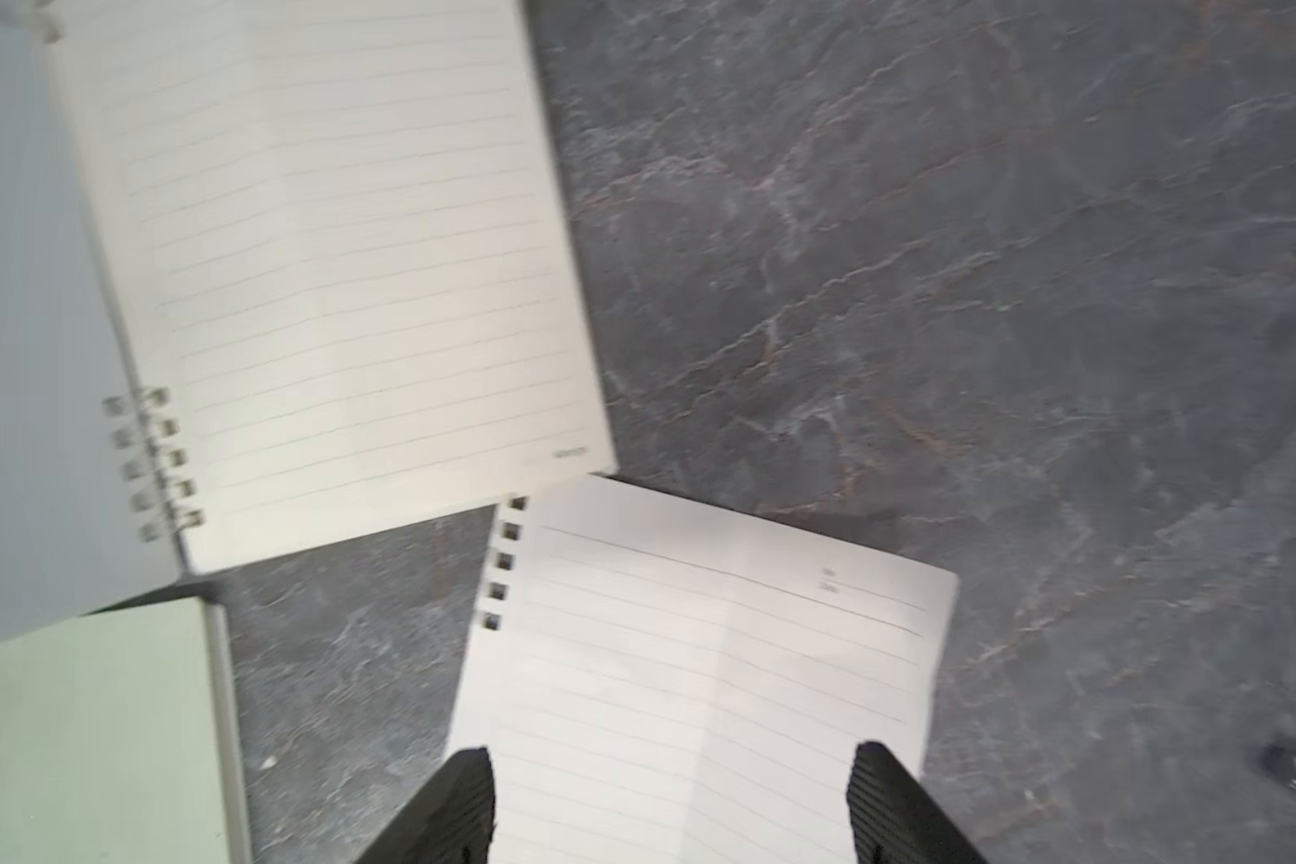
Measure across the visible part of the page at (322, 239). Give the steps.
Physical size ≈ 16.2 cm
Endpoints: (116, 289), (556, 184)
Size in the image = √((556 - 116)² + (289 - 184)²) = 452 px
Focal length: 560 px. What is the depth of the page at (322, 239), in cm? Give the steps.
Distance from the camera = focal length · physical size / size in the image = 560 · 16.2 / 452 = 20.1 cm
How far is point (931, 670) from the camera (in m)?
0.181
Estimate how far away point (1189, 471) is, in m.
0.181
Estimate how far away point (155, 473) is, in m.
0.195
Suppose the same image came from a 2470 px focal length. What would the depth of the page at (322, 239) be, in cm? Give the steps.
Distance from the camera = focal length · physical size / size in the image = 2470 · 16.2 / 452 = 88.5 cm
